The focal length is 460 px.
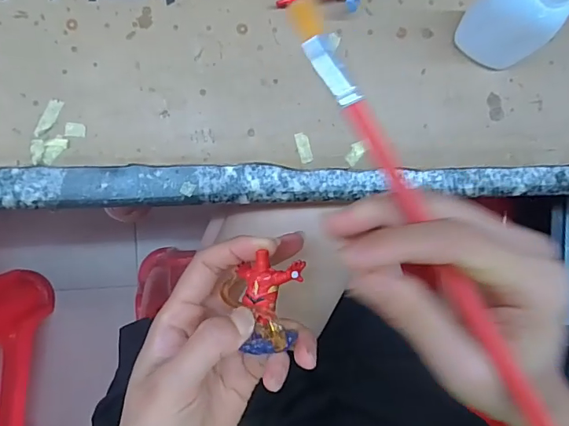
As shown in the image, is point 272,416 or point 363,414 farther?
point 363,414

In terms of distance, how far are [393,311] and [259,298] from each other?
0.241 feet

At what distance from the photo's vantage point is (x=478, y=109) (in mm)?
305

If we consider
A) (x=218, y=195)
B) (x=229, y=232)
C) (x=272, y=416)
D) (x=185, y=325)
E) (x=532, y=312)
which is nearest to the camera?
(x=532, y=312)

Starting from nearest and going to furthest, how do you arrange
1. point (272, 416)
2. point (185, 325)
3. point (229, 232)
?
point (185, 325), point (272, 416), point (229, 232)

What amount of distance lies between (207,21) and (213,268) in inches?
5.83

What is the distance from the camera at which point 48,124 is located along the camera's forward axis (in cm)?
26.2

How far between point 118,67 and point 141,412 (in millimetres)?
191

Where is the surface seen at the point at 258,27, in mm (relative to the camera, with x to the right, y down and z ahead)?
(-17, -113, 282)

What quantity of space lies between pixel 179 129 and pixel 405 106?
14.3cm

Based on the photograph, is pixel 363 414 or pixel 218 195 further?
pixel 363 414

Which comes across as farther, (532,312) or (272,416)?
(272,416)

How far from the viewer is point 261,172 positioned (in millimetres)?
290

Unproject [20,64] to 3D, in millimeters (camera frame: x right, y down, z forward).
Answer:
(-152, -85, 258)

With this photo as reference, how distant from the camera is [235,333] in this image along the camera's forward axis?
0.226 m

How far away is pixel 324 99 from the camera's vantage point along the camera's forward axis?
289 millimetres

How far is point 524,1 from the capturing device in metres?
0.250

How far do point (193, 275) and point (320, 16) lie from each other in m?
0.176

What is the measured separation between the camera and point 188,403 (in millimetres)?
215

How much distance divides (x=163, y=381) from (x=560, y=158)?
28.4cm

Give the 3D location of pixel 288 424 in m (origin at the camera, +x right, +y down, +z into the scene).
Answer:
(0.002, 0.164, 0.355)

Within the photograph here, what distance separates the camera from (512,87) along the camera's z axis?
1.013 ft

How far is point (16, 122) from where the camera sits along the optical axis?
0.849ft
